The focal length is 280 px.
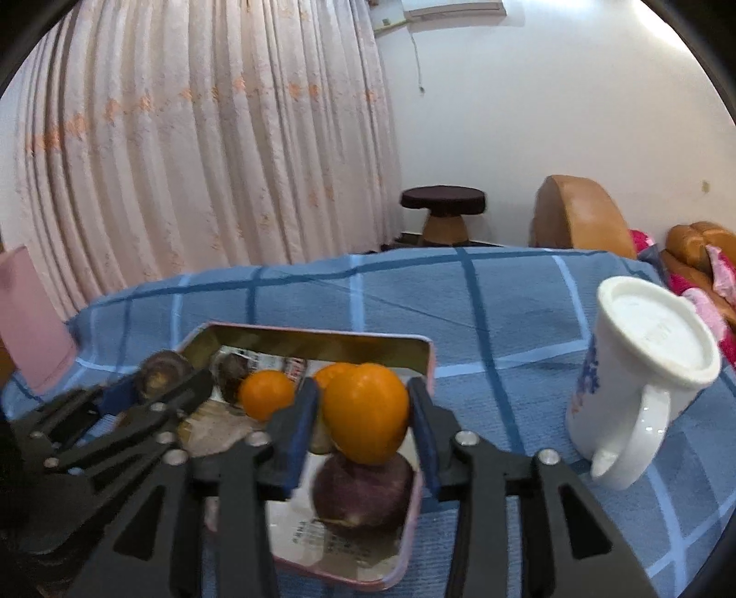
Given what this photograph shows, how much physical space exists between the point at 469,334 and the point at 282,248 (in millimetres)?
1323

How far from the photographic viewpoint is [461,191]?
179.7cm

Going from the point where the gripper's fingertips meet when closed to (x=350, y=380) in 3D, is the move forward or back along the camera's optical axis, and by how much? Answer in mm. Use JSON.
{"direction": "back", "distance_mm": 28}

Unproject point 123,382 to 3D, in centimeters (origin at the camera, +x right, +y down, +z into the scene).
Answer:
(-13.9, 4.0, 12.0)

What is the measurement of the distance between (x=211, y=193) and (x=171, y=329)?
1050 mm

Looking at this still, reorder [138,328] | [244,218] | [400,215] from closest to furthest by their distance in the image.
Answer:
[138,328], [244,218], [400,215]

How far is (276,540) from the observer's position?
0.11 m

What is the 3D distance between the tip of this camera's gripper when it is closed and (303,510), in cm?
8.2

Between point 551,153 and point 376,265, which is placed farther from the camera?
point 551,153

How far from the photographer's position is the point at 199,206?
1.00m

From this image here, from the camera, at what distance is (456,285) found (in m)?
0.24

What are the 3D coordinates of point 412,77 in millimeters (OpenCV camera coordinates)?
(439, -1942, 1670)

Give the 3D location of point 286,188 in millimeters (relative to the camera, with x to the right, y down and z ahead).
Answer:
(-375, -653, 1324)

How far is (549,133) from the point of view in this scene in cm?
142.8

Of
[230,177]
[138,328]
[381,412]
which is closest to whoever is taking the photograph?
[381,412]

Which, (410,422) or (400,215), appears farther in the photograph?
(400,215)

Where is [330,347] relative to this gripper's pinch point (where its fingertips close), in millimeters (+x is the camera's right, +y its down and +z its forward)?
(-22, -13, 78)

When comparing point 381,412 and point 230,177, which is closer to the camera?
point 381,412

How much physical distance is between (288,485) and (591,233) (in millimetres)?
1108

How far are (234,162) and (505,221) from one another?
6.731 ft

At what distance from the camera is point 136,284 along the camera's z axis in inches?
33.38

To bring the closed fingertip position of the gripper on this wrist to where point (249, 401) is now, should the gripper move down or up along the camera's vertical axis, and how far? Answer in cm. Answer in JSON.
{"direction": "down", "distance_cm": 2.3}

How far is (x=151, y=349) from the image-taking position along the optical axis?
0.27 metres

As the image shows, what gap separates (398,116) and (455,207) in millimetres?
1048

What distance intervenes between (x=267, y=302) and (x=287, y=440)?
20.3 centimetres

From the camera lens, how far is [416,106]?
1827 mm

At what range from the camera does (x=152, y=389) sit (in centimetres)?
12.1
